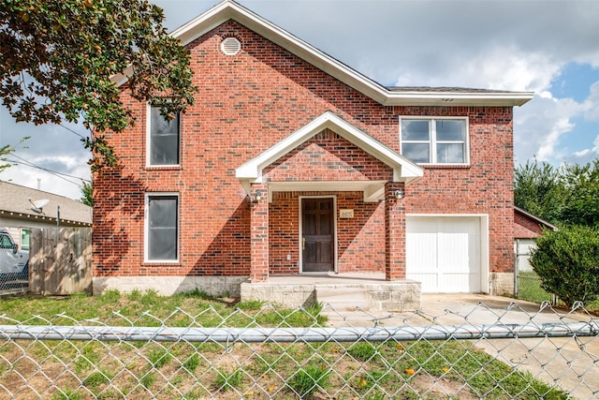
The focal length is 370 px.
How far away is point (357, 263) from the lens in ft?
35.6

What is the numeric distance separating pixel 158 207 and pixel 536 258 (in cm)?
1010

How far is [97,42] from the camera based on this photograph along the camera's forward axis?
766 centimetres

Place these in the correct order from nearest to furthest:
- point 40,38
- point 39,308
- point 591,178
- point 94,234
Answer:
point 40,38, point 39,308, point 94,234, point 591,178

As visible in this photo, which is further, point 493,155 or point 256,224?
point 493,155

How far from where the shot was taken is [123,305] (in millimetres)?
9016

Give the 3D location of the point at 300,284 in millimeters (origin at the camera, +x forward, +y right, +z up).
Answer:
(8602, 32, -1936)

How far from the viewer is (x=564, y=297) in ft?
28.5

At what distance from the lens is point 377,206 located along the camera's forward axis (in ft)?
36.3

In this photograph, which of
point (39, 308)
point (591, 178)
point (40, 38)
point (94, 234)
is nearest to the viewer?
point (40, 38)

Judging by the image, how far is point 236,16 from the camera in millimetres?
10750

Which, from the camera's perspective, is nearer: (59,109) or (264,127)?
(59,109)

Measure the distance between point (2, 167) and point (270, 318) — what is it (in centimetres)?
845

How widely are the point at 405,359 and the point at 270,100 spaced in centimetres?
802

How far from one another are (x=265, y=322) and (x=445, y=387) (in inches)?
137

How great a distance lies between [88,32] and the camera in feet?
24.5

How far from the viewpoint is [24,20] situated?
6473mm

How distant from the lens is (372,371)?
445 centimetres

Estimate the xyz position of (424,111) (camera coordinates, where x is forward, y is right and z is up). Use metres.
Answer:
(11.20, 3.74, 2.66)

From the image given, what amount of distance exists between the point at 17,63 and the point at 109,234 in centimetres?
469

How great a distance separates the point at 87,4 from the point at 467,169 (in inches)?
401

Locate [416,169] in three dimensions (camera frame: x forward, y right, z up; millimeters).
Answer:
(8391, 2633, 692)

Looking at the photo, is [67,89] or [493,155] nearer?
[67,89]
